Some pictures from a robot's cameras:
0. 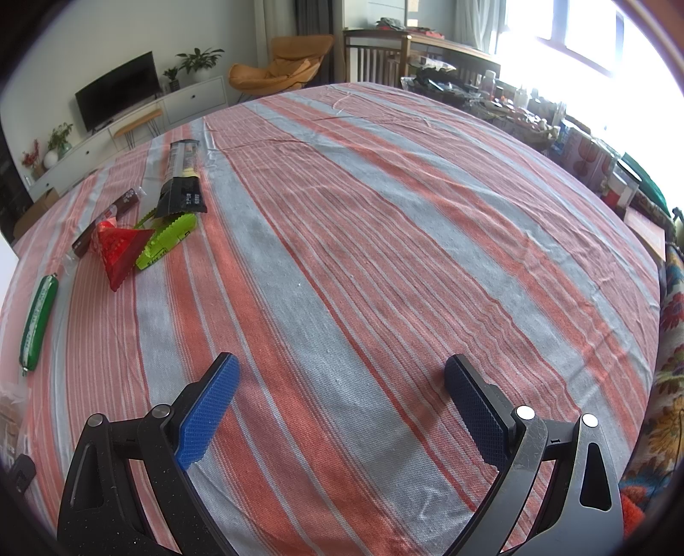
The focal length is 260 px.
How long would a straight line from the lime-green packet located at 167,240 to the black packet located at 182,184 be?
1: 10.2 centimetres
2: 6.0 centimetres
2: 6.0 centimetres
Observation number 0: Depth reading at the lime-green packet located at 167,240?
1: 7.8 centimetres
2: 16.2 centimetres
2: 16.2 centimetres
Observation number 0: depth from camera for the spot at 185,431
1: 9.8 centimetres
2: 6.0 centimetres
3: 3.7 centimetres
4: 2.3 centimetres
2: 6.0 centimetres
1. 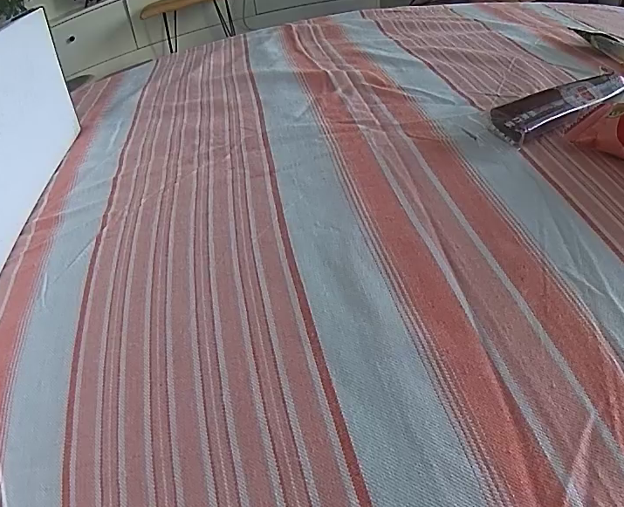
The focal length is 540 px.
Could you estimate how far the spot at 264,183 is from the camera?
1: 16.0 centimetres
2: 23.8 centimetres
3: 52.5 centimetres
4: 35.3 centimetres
2: 23.8 centimetres
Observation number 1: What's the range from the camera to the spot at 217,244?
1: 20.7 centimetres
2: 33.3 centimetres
1: 20.7 centimetres
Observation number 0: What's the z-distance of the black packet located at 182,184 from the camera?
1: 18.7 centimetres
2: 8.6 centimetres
1: 18.7 centimetres
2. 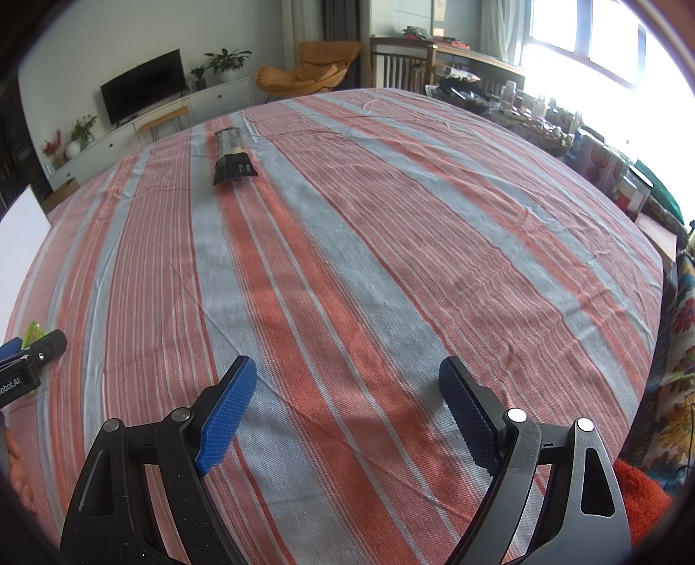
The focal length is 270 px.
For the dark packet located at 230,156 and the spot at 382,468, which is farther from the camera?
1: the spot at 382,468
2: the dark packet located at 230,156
2: the dark packet located at 230,156
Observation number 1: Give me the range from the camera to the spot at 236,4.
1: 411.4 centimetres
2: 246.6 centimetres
2: 246.6 centimetres
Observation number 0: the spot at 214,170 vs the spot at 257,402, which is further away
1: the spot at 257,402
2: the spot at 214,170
2: the spot at 214,170
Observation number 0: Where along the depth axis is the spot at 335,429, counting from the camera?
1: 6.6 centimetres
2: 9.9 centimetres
2: 9.9 centimetres
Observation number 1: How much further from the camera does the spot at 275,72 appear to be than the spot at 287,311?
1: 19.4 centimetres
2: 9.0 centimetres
1: 19.4 centimetres
